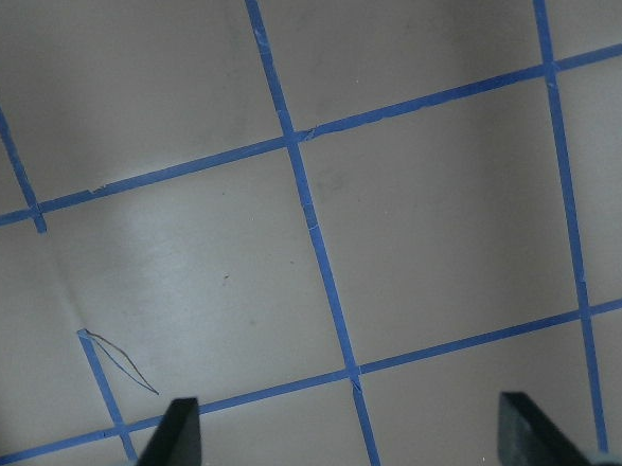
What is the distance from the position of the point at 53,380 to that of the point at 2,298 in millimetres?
97

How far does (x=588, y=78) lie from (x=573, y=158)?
0.07 m

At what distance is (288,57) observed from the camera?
1.412ft

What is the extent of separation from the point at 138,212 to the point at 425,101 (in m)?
0.28

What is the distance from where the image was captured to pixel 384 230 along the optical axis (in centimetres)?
46.9

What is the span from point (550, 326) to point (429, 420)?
0.16m

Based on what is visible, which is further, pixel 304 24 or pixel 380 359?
pixel 380 359

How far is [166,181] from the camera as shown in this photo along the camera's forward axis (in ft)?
1.49

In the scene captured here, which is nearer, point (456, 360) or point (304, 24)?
point (304, 24)

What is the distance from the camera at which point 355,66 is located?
0.43 meters

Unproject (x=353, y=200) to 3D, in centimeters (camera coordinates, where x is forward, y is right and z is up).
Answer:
(46.1, 4.0, 3.0)

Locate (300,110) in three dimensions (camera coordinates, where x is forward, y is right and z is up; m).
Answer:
(0.441, -0.010, 0.110)

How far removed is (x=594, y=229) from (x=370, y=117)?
0.24 meters

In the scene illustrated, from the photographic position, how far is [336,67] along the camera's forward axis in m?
0.43

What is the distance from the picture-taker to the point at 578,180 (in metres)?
0.46

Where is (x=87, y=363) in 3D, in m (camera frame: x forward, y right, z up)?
(0.494, -0.224, -0.131)

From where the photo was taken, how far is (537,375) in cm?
50.7

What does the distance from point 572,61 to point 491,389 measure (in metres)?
0.33

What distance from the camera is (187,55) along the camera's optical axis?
1.404 feet

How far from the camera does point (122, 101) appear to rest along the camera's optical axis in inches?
17.16

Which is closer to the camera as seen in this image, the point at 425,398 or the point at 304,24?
the point at 304,24
